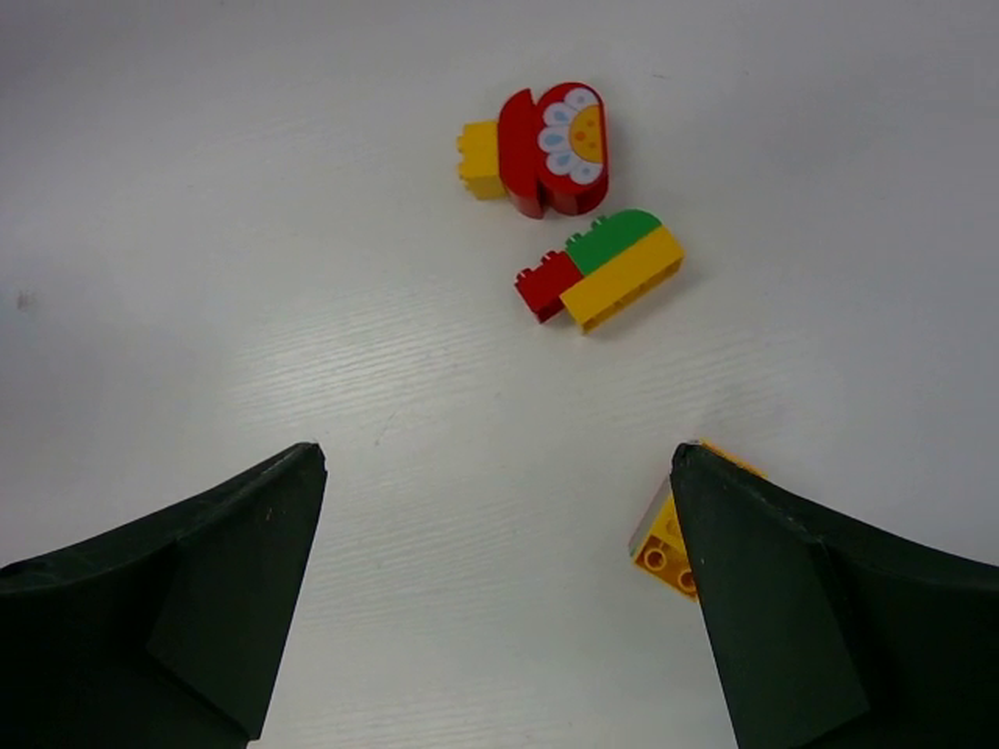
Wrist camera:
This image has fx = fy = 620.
tool tip to the yellow brick at (670, 545): 15 cm
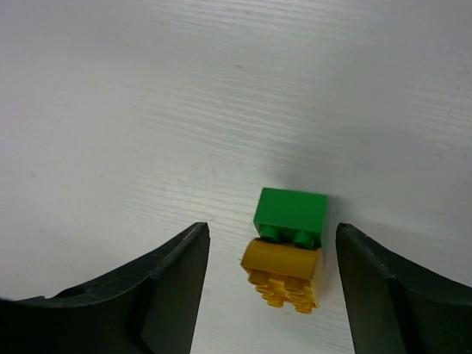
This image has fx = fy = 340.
tool tip to the yellow brick at (288, 246): 1 cm
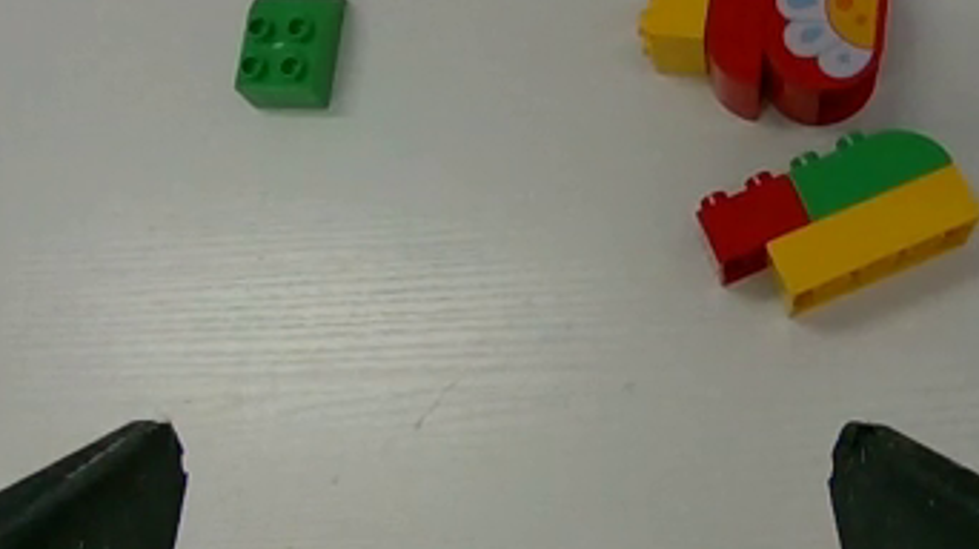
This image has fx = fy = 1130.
tool tip to the green brick at (296, 47): 31 cm
